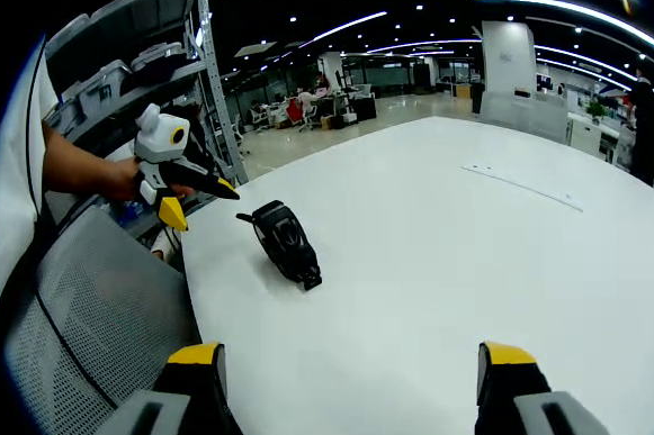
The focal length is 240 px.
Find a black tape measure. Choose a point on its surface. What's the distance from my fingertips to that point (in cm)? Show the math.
Where the fingertips would meet: pixel (360, 344), depth: about 12.5 cm
Black tape measure: pixel (277, 227), depth: about 25.5 cm
Forward = object depth - fingertip depth = 25.5 - 12.5 = 13.0 cm
Right of the fingertips: about -8.8 cm
Down from the fingertips: about -7.1 cm
Total distance = sqrt(forward^2 + right^2 + down^2) = sqrt(13.0^2 + (-8.8)^2 + (-7.1)^2) = 17.2 cm
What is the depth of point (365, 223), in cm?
36.4
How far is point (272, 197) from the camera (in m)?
0.497
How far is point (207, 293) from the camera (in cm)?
28.3
